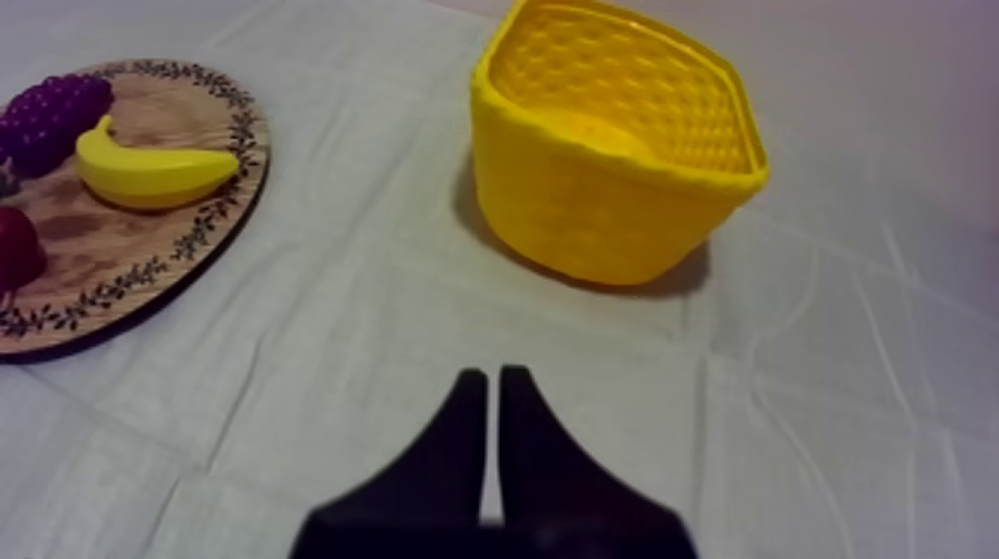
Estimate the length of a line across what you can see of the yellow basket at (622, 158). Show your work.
True size: about 15.5 cm
Edge pixels: (474, 80), (732, 209)
Apparent size = sqrt((732 - 474)^2 + (209 - 80)^2) = 288 px
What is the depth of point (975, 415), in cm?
36.9
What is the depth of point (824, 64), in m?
0.545
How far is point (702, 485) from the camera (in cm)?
28.5
